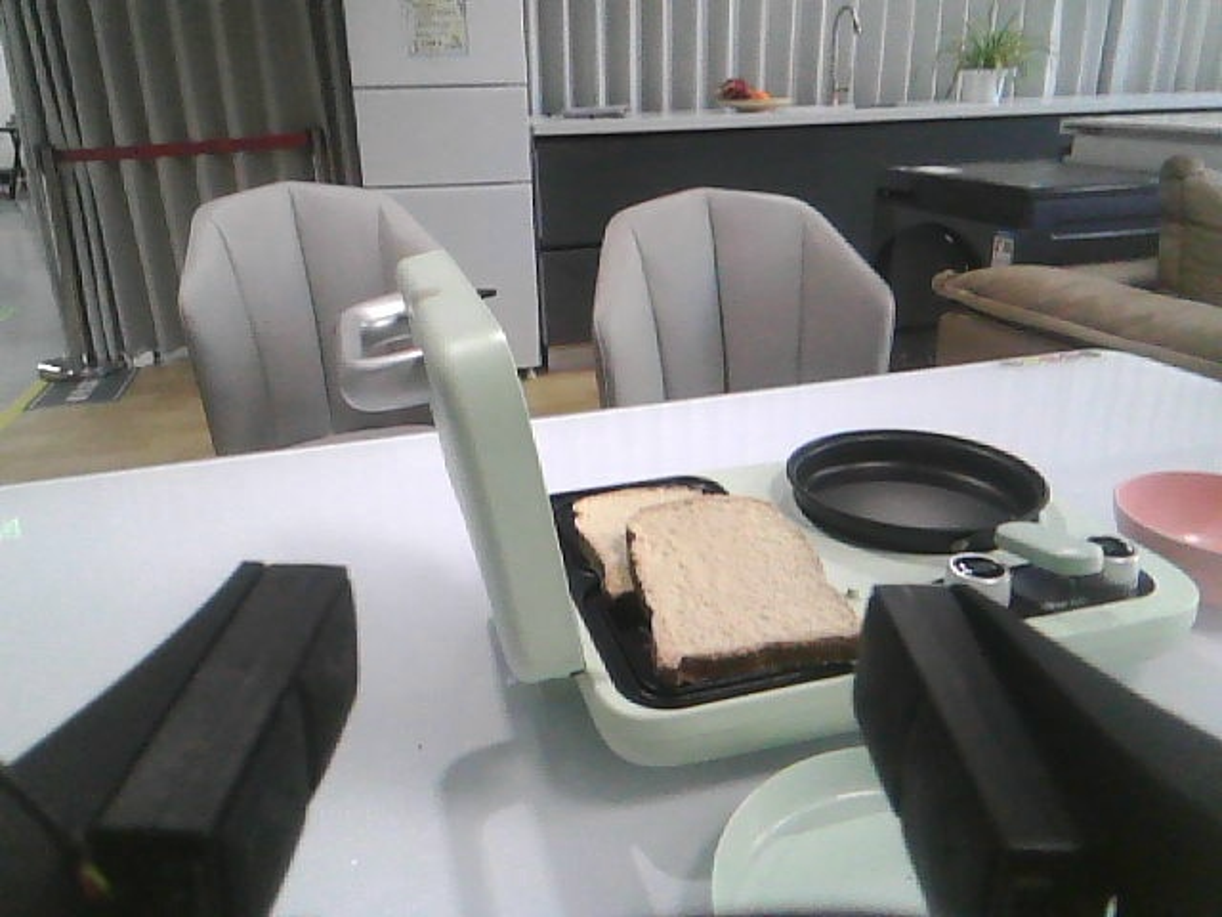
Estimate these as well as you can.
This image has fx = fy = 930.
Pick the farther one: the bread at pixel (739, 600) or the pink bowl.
The pink bowl
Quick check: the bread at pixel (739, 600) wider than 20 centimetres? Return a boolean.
False
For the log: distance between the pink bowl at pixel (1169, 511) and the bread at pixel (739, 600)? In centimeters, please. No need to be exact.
About 38 centimetres
